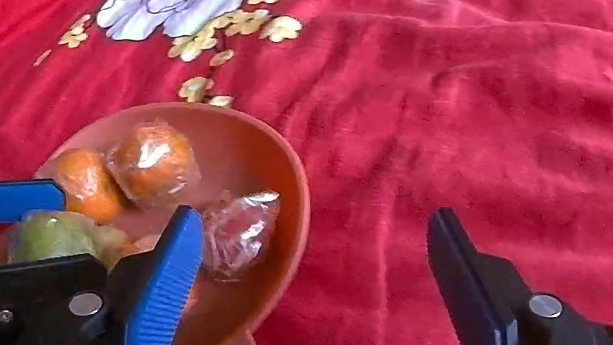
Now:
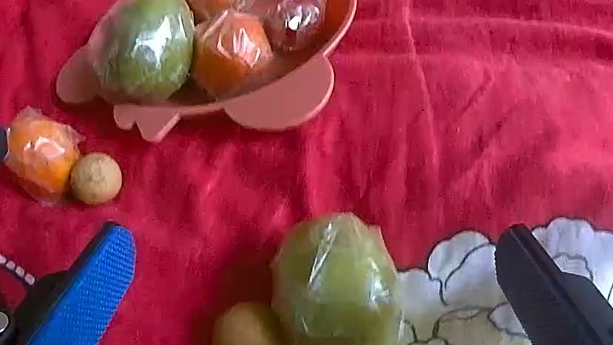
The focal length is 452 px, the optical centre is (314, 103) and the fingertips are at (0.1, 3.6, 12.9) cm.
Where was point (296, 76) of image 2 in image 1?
out of view
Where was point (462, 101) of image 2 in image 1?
out of view
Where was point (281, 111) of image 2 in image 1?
out of view
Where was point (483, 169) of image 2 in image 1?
out of view
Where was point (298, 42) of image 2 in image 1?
[237, 273]
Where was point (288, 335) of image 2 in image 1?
out of view
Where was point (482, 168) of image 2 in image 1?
out of view
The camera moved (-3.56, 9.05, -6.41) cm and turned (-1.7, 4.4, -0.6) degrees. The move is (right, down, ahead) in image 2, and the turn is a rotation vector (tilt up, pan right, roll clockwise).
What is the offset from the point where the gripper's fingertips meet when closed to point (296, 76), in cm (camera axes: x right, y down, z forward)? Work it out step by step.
Match in image 1: out of view, so can't triangulate
Depth by eye: about 19.0 cm
Right of the camera = (x - centre x) * depth / focal length = (296 - 314) * 19.0 / 452 = -0.8 cm
Down from the camera = (y - centre y) * depth / focal length = (76 - 103) * 19.0 / 452 = -1.1 cm
From the fingertips = (right, down, depth) - fingertips = (-0.8, -1.1, 19.0) - (0.1, 3.6, 12.9) = (-0.9, -4.7, 6.1) cm
Is that point where the fingertips would close? no
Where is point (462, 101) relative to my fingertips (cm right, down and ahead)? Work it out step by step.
Match in image 1: out of view, so can't triangulate
Depth by eye: about 17.7 cm
Right of the camera: about 6.0 cm
Down from the camera: about -0.1 cm
From the fingertips = (right, down, depth) - fingertips = (6.0, -0.1, 17.7) - (0.1, 3.6, 12.9) = (5.9, -3.7, 4.8) cm
Is that point where the fingertips would close? no
